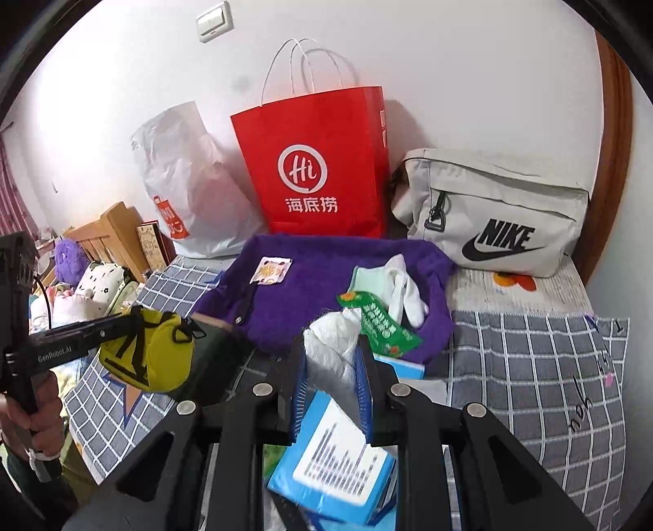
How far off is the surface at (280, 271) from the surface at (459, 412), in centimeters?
38.5cm.

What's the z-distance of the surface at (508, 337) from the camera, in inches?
10.5in.

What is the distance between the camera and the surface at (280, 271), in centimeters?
42.4cm.

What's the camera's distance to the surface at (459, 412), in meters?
0.066m.

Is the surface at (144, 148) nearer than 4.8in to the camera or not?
No.

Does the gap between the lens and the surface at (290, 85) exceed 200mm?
Yes.

